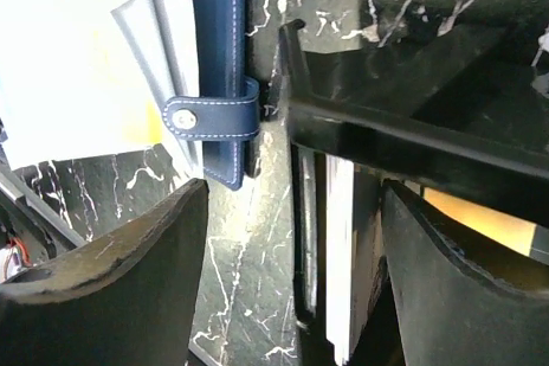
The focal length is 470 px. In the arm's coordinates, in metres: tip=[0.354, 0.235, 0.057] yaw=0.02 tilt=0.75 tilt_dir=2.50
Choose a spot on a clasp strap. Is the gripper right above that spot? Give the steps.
Clasp strap: pixel (208, 120)
Going straight down, the gripper lands at: (367, 139)
Gap right in the image ~ -0.061 m
Gap up in the image ~ 0.001 m
Image right, in the arm's axes = (cos(yaw), sin(yaw)) = (cos(0.02), sin(0.02)) = (1.000, 0.020)
Image up, in the arm's axes = (-sin(yaw), cos(yaw)) = (-0.020, 1.000)
Move = gap right * image right + gap up * image up = -0.061 * (1.000, 0.020) + 0.001 * (-0.020, 1.000) = (-0.061, 0.000) m
Goal = tip + move = (0.354, 0.235) + (-0.061, 0.000) = (0.293, 0.235) m
Length of the move = sqrt((-0.061)**2 + 0.000**2) = 0.061 m
Lined up (within 0.02 m)? 0.061 >= 0.02, so no
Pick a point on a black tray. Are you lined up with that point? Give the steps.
Black tray: pixel (451, 139)
Going straight down, the gripper lands at: (367, 139)
Gap right in the image ~ 0.054 m
Gap up in the image ~ 0.042 m
Image right, in the arm's axes = (cos(yaw), sin(yaw)) = (cos(0.02), sin(0.02)) = (1.000, 0.020)
Image up, in the arm's axes = (-sin(yaw), cos(yaw)) = (-0.020, 1.000)
Move = gap right * image right + gap up * image up = 0.054 * (1.000, 0.020) + 0.042 * (-0.020, 1.000) = (0.053, 0.043) m
Goal = tip + move = (0.354, 0.235) + (0.053, 0.043) = (0.407, 0.278) m
Length of the move = sqrt(0.053**2 + 0.043**2) = 0.068 m
Lined up (within 0.02 m)? 0.068 >= 0.02, so no
